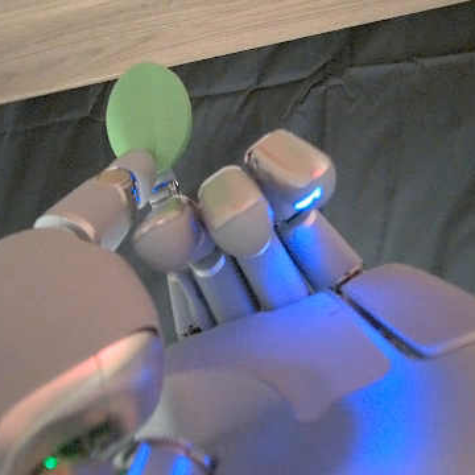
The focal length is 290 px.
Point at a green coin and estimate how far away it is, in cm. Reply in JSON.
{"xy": [149, 106], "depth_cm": 11.9}
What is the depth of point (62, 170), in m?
0.589
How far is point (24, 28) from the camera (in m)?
0.373
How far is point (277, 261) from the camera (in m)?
0.091
